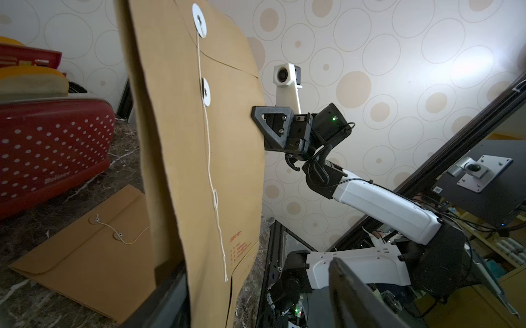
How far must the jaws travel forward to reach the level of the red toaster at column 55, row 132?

~9 inches

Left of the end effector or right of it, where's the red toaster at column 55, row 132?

Left

